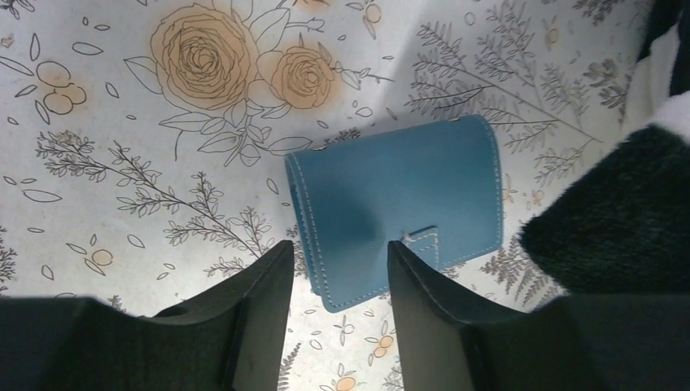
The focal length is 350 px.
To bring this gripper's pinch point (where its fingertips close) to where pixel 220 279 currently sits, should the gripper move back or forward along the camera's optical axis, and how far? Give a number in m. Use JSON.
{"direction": "forward", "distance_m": 0.019}

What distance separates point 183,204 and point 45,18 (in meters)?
0.079

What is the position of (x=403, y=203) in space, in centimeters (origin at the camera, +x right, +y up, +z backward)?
(2.6, -0.2, -16.2)

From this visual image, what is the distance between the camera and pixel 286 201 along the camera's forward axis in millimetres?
170

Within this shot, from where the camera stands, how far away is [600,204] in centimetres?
8.8

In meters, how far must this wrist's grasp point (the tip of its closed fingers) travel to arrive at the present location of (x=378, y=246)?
0.021

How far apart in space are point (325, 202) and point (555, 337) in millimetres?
117

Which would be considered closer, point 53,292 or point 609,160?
point 609,160

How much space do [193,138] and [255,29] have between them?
5.2 centimetres

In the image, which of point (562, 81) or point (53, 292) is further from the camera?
point (562, 81)

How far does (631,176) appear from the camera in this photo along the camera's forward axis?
0.085 m

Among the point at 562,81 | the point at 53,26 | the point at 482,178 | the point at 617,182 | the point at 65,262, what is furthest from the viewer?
the point at 562,81

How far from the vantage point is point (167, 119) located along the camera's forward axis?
0.460 ft

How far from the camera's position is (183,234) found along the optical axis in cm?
15.5

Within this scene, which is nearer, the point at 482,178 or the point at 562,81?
the point at 482,178

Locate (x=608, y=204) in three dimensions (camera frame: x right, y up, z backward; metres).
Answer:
(0.066, -0.001, -0.087)

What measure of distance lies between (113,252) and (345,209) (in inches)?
3.94

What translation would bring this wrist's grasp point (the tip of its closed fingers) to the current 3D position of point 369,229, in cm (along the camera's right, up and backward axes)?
(1.3, 0.5, -0.8)

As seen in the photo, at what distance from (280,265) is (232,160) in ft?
0.203

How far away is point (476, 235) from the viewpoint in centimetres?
18.1

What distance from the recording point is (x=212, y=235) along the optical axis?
161mm

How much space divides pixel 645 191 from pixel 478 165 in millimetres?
91

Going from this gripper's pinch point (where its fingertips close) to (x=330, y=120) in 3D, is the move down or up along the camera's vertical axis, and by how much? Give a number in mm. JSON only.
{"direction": "up", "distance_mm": 56}

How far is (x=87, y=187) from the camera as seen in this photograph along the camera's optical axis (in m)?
0.136

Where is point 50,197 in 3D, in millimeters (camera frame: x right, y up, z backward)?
(-114, 1, -132)

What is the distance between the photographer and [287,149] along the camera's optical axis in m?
0.162

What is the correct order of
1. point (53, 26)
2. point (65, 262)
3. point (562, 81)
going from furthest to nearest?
1. point (562, 81)
2. point (65, 262)
3. point (53, 26)
